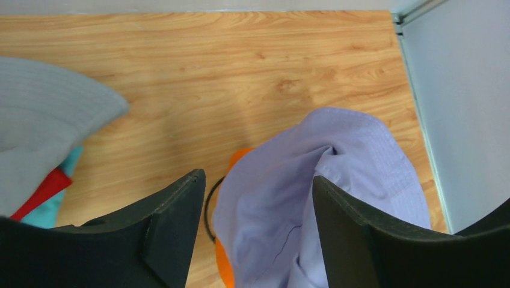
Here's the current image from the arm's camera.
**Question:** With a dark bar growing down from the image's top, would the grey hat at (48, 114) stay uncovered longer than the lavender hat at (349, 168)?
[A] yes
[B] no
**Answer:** B

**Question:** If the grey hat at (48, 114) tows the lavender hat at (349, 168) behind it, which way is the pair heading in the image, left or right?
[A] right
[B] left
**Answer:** B

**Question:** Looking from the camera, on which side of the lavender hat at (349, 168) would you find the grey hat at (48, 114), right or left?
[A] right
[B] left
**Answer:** B

